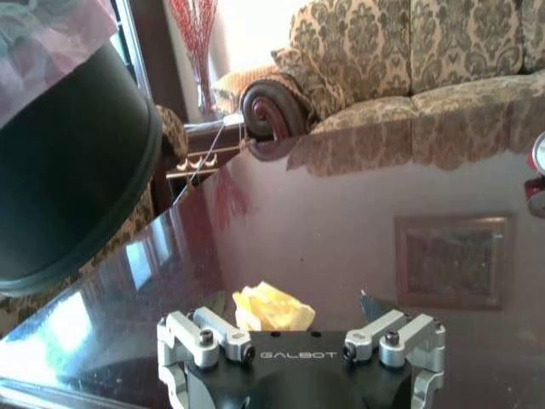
Is the spot at (94, 95) further away from the camera than the spot at (387, 154)? Yes or no? No
Find the real distance, not the image one, between the spot at (410, 72) and the spot at (347, 38). Roughly 40.2 cm
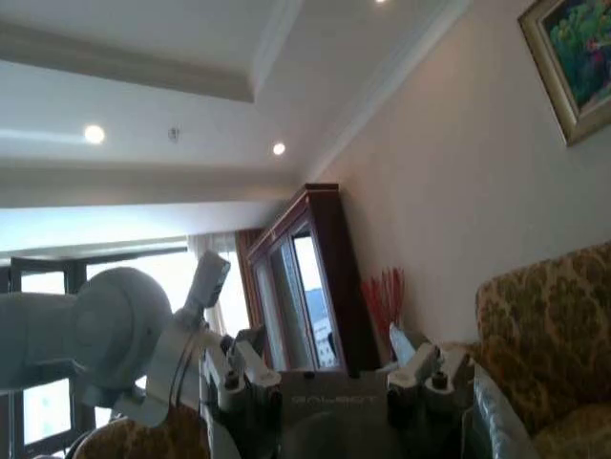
Is the spot at (343, 298) further away from the camera than the spot at (6, 51)? Yes or no? Yes
Find the real distance, not the image one, between the spot at (72, 114) and the spot at (452, 204). Roughly 271.8 cm
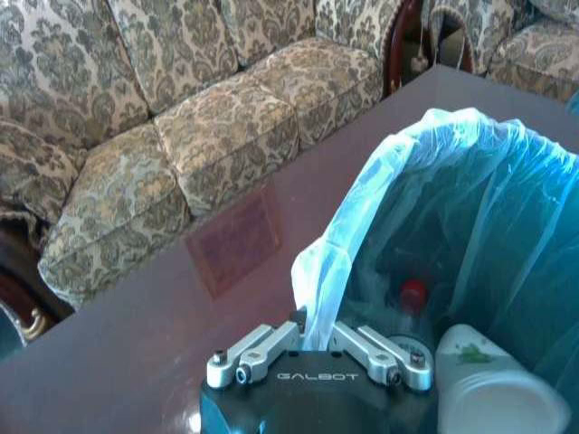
Is the spot at (101, 393) further away from the camera than the spot at (118, 80)? Yes or no? No
Find the real distance, not the image one, between the spot at (223, 148) and the spot at (101, 393). Roughly 78.6 cm
